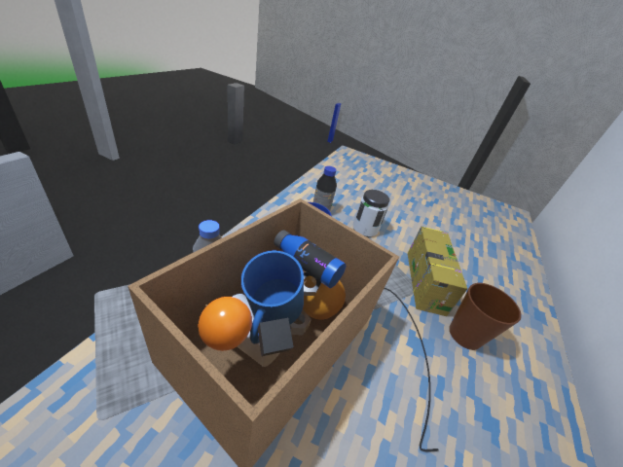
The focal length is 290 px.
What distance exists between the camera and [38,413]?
0.360 metres

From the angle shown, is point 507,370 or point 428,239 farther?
point 428,239

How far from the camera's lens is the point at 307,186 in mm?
913

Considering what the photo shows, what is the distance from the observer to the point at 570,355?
2.019 feet

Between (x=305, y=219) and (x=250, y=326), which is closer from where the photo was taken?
(x=250, y=326)

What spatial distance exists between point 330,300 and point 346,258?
0.257 ft

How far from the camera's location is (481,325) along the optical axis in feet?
1.622

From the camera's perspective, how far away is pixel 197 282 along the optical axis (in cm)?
40.5

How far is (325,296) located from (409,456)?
0.787ft

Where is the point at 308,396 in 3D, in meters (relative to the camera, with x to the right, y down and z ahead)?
(-0.005, 0.238, 0.429)

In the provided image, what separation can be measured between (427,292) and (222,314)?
40.1cm

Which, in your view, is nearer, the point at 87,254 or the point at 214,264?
the point at 214,264

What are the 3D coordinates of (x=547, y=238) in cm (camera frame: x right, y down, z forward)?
(73.9, 1.7, 91.9)

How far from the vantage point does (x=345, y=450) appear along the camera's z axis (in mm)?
386

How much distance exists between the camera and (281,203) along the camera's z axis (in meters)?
0.813

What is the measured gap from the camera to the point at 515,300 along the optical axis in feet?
2.208

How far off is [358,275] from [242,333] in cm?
23.6

